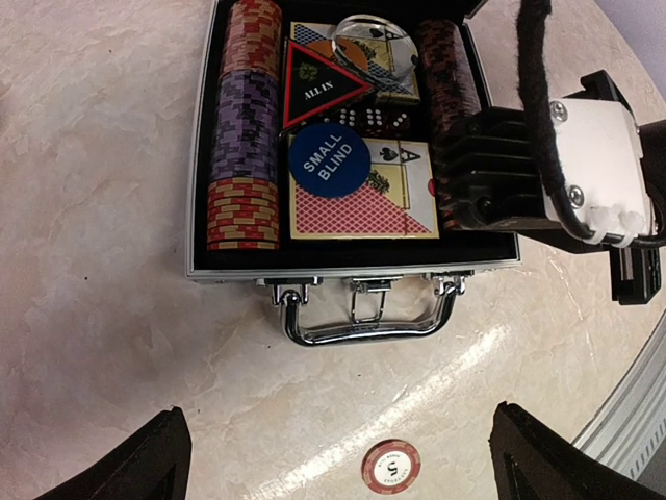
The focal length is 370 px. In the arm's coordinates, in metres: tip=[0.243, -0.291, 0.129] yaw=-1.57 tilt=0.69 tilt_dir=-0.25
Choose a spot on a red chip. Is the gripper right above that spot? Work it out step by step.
Red chip: pixel (391, 464)
Spot straight below the gripper: (297, 377)
Offset right in the image ≈ 0.060 m
Offset up in the image ≈ -0.064 m
Image right, in the arm's axes = (cos(yaw), sin(yaw)) = (cos(-1.57), sin(-1.57)) = (0.001, -1.000)
Image up, in the arm's axes = (-sin(yaw), cos(yaw)) = (1.000, 0.001)
Move = offset right × image right + offset up × image up = 0.060 × (0.001, -1.000) + (-0.064) × (1.000, 0.001) = (-0.064, -0.060) m
Target = tip + move = (0.243, -0.291) + (-0.064, -0.060) = (0.179, -0.351) m
Length of the move = √((-0.064)² + (-0.060)²) = 0.088 m
Lined up (within 0.02 m)? 0.088 ≥ 0.02, so no
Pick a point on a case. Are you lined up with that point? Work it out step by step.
Case: pixel (373, 265)
Spot straight below the gripper: (297, 377)
Offset right in the image ≈ 0.039 m
Offset up in the image ≈ 0.063 m
Image right, in the arm's axes = (cos(yaw), sin(yaw)) = (cos(-1.57), sin(-1.57)) = (0.001, -1.000)
Image up, in the arm's axes = (-sin(yaw), cos(yaw)) = (1.000, 0.001)
Move = offset right × image right + offset up × image up = 0.039 × (0.001, -1.000) + 0.063 × (1.000, 0.001) = (0.063, -0.039) m
Target = tip + move = (0.243, -0.291) + (0.063, -0.039) = (0.306, -0.330) m
Length of the move = √(0.063² + (-0.039)²) = 0.074 m
Lined up (within 0.02 m)? 0.074 ≥ 0.02, so no
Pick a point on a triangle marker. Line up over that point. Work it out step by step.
Triangle marker: pixel (317, 85)
Spot straight below the gripper: (297, 377)
Offset right in the image ≈ 0.008 m
Offset up in the image ≈ 0.170 m
Image right, in the arm's axes = (cos(yaw), sin(yaw)) = (cos(-1.57), sin(-1.57)) = (0.001, -1.000)
Image up, in the arm's axes = (-sin(yaw), cos(yaw)) = (1.000, 0.001)
Move = offset right × image right + offset up × image up = 0.008 × (0.001, -1.000) + 0.170 × (1.000, 0.001) = (0.170, -0.008) m
Target = tip + move = (0.243, -0.291) + (0.170, -0.008) = (0.413, -0.299) m
Length of the move = √(0.170² + (-0.008)²) = 0.170 m
Lined up already (within 0.02 m)? 0.170 ≥ 0.02, so no
